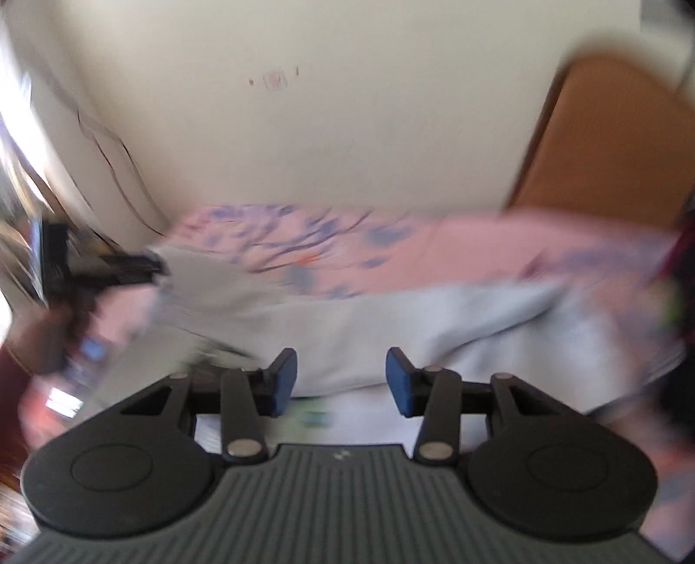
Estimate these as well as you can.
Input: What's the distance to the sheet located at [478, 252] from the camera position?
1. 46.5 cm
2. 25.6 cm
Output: 2
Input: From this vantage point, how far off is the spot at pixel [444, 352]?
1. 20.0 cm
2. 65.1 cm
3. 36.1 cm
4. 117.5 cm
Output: 1
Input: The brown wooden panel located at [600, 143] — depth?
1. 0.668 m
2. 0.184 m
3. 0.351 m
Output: 2
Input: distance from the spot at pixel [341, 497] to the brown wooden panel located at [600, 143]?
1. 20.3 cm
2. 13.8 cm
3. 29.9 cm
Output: 3
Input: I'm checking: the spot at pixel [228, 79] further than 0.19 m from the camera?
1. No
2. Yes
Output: 2
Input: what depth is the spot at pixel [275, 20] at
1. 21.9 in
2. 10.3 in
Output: 2
